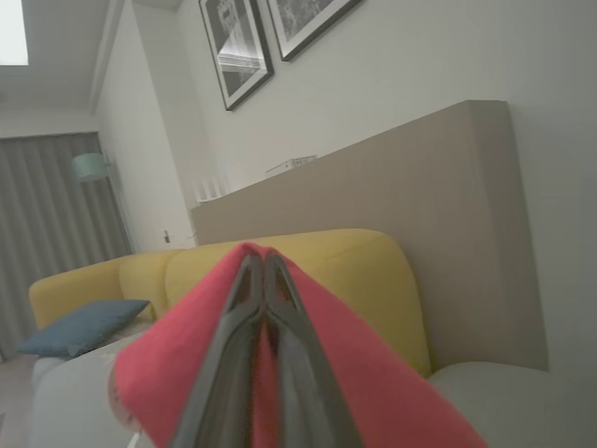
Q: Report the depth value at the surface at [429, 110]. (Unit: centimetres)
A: 95.7cm
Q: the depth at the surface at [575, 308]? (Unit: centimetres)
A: 79.0cm
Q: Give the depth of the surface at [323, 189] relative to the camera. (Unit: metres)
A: 0.966m
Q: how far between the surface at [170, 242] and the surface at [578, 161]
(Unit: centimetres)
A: 208.5cm
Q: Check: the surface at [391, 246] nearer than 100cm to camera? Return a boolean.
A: true
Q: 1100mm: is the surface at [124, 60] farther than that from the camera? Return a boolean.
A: true
